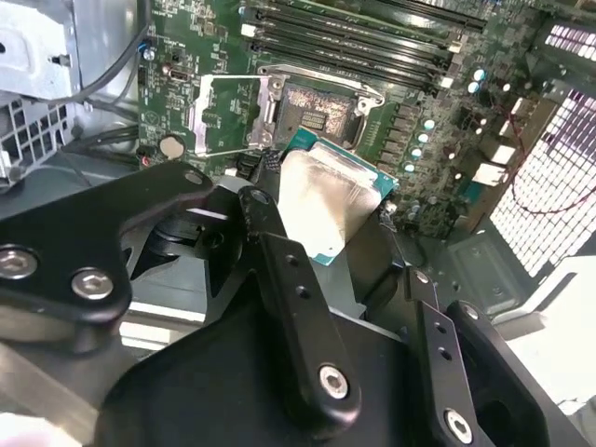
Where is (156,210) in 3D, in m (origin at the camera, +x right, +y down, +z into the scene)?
(-0.032, -0.003, 0.086)

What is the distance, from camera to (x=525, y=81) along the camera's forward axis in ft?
0.923

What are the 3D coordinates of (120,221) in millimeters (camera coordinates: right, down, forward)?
(-36, 0, 76)

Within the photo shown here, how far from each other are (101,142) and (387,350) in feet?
1.081

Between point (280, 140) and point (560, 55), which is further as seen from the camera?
point (280, 140)

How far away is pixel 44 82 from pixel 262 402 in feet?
0.770

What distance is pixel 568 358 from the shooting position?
0.248 meters

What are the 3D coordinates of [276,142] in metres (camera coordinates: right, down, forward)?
(-0.017, -0.067, 0.314)

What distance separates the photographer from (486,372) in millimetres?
97

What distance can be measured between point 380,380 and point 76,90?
9.40 inches

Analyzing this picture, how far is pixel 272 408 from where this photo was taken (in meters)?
0.060

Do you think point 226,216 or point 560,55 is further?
point 560,55

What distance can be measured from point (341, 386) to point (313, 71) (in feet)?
0.860

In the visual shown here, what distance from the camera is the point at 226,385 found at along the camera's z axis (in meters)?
0.060

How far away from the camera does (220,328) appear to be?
70 mm

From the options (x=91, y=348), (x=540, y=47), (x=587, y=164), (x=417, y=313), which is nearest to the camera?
(x=91, y=348)

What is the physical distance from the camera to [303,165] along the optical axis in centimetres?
13.7

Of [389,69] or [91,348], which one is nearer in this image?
[91,348]

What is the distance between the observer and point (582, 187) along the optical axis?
22.8 centimetres

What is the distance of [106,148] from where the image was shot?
1.123ft

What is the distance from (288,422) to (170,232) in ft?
0.198

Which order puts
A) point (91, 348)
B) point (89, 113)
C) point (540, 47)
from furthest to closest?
point (89, 113), point (540, 47), point (91, 348)

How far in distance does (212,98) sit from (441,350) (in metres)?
0.268
